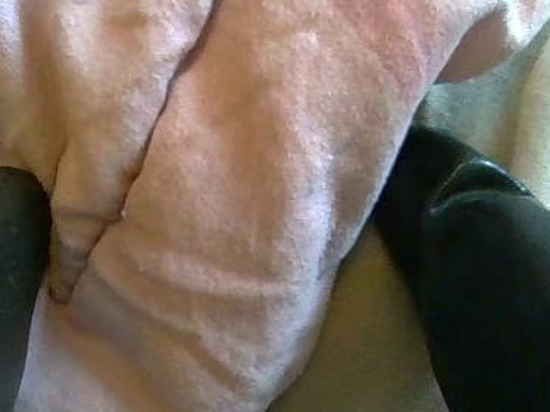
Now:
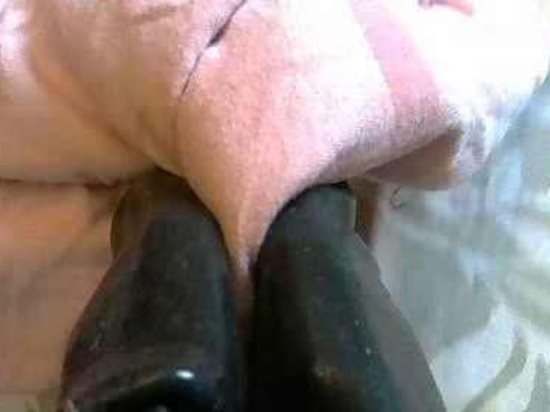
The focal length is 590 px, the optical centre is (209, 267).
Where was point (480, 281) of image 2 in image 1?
out of view
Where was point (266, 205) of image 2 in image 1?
moved
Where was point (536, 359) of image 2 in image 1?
out of view
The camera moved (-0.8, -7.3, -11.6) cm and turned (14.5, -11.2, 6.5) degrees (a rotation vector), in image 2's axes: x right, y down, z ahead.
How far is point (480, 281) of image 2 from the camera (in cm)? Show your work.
Match in image 1: out of view, so can't triangulate
Estimated depth ≈ 22.2 cm
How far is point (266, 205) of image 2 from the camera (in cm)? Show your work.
Match in image 1: it moved, so can't triangulate
Estimated depth ≈ 6.4 cm
